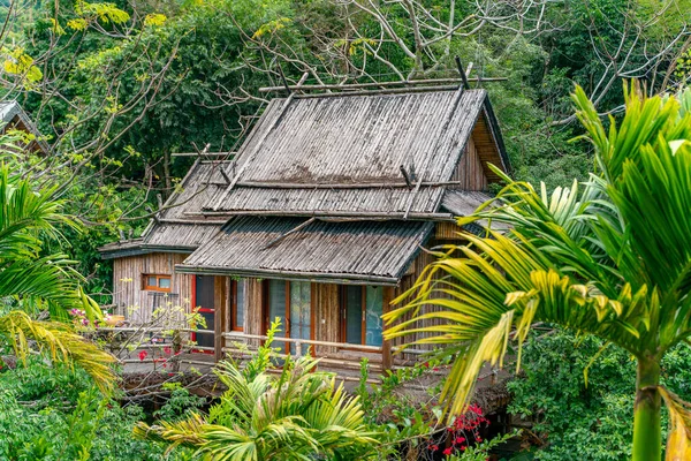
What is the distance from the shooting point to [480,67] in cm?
2012

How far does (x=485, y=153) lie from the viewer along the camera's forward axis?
16156 mm

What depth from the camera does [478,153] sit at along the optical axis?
16.1m

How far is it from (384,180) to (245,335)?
3639mm

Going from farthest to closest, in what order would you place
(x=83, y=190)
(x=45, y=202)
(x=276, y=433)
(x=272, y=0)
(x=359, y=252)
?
(x=272, y=0), (x=83, y=190), (x=359, y=252), (x=45, y=202), (x=276, y=433)

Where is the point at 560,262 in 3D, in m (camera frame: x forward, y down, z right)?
(3.71, 0.15, 1.02)

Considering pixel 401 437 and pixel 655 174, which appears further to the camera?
pixel 401 437

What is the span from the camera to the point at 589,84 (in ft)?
83.6

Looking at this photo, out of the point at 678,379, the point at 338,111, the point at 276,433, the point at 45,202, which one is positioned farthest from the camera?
the point at 338,111

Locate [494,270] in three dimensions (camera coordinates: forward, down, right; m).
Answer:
(3.48, 0.18, 0.66)

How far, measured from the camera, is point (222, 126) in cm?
2397

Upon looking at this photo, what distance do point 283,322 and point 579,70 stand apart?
1565 centimetres

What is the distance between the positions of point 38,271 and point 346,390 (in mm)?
7330

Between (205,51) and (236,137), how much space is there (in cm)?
281

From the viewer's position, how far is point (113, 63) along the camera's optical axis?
21.5m

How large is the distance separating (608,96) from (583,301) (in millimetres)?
23091

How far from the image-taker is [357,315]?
14.2 meters

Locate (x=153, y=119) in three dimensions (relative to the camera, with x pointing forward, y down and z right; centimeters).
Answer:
(2297, -327, -564)

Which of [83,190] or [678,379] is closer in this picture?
[678,379]

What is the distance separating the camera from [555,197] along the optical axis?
395 cm

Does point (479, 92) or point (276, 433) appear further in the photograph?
point (479, 92)

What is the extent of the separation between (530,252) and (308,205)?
1051 centimetres

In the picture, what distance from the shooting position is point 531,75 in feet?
86.0
